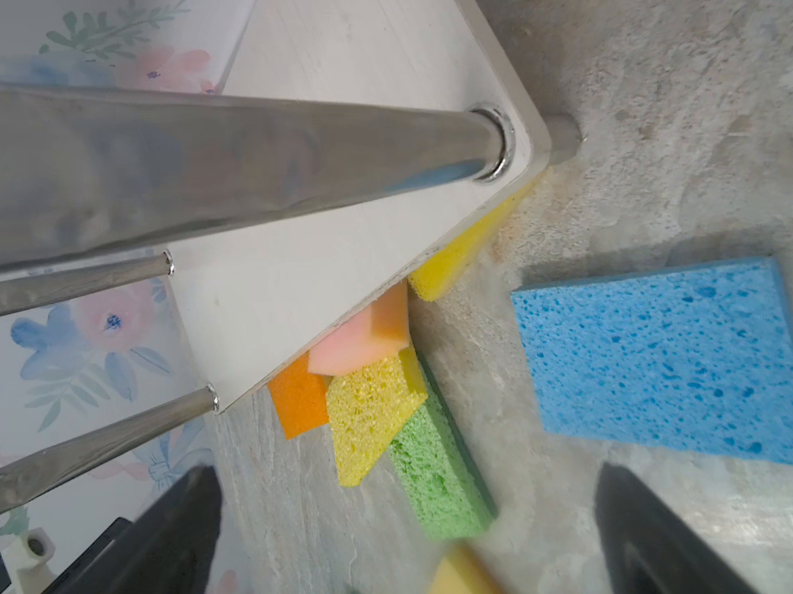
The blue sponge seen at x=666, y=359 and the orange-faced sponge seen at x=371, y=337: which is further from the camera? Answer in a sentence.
Of the blue sponge seen at x=666, y=359 and the orange-faced sponge seen at x=371, y=337, the more distant from the viewpoint is the orange-faced sponge.
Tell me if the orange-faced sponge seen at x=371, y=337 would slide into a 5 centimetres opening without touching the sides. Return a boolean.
true
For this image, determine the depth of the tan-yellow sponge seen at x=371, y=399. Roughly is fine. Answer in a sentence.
The distance between the lens and the tan-yellow sponge seen at x=371, y=399 is 33 centimetres.
